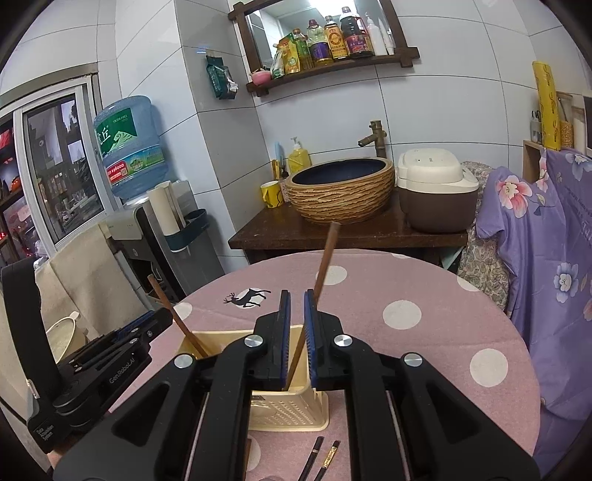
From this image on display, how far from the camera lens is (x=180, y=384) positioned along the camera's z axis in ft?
0.175

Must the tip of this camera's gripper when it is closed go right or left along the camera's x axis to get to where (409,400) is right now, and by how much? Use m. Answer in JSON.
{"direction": "right", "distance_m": 0.033}

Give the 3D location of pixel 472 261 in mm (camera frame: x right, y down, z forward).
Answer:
(497, 64, 500)

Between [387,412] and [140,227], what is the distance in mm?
804

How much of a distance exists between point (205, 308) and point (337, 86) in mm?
949

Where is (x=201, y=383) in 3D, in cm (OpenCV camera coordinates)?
(-3.3, 5.0, 6.2)

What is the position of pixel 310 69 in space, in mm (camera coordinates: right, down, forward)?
(57, -670, 717)

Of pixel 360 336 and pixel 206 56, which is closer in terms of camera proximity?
pixel 360 336

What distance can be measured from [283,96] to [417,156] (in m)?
0.684

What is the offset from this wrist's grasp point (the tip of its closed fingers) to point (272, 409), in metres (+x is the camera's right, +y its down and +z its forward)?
(-0.024, 0.123, 0.038)

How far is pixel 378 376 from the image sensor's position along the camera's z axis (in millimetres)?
59

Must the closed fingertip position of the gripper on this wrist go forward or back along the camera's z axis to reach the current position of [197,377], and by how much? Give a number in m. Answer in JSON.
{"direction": "back", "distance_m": 0.067}

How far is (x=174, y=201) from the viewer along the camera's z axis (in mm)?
659

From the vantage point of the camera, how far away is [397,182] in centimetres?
53.7

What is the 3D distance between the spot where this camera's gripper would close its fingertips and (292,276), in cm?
40.4

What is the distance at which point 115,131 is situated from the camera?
21.18 inches

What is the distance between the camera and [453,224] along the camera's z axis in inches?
18.82

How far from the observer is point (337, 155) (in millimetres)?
965

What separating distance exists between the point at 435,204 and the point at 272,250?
0.542 metres

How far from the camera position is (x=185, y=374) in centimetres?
5.8

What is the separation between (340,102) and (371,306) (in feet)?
2.734

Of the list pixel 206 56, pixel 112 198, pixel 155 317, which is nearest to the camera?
pixel 155 317

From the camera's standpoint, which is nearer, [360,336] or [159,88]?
[360,336]

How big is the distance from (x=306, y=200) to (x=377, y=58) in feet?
2.050

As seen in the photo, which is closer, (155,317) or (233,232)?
(155,317)

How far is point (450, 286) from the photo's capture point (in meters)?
0.362

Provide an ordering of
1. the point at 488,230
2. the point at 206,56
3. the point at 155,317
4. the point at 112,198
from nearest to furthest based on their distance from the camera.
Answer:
1. the point at 155,317
2. the point at 488,230
3. the point at 206,56
4. the point at 112,198
